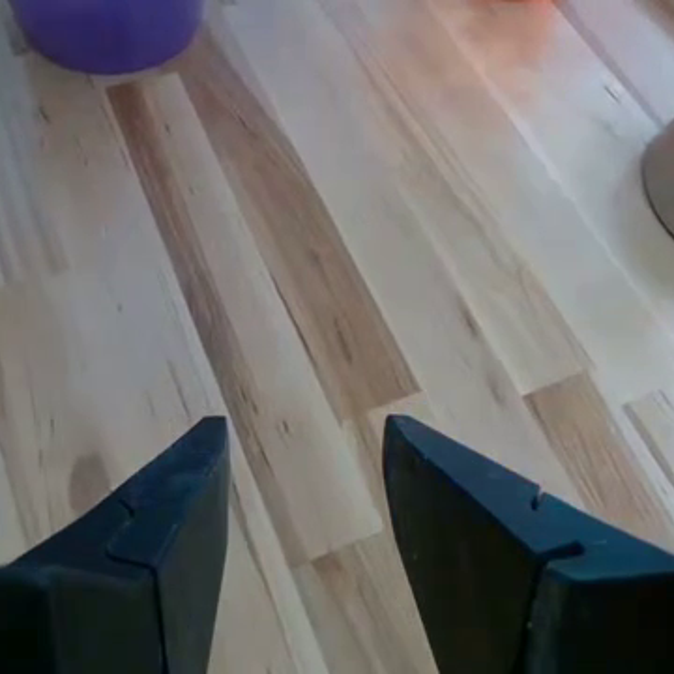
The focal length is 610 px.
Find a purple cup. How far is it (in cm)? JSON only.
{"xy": [103, 36], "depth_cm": 33.2}
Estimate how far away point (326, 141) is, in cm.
34.6
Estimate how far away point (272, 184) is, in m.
0.330
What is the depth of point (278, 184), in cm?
33.0
